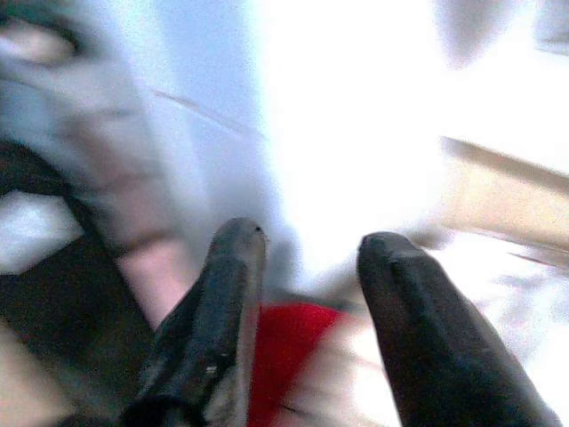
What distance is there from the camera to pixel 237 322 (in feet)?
0.202

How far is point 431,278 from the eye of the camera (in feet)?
0.229

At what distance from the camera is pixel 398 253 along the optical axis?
0.261 ft

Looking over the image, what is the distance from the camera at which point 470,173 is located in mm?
318

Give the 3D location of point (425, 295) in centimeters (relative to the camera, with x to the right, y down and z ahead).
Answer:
(2.6, 1.6, 6.6)

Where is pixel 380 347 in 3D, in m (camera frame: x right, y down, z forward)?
(0.020, 0.029, 0.075)

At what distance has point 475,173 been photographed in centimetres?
31.5

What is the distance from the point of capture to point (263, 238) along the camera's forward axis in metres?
0.096

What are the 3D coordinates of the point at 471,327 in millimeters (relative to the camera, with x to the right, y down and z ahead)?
(32, 20, 61)

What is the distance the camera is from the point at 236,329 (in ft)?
0.199

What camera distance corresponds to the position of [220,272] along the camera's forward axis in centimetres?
7.1

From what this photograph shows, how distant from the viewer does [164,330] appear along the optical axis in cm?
6.2
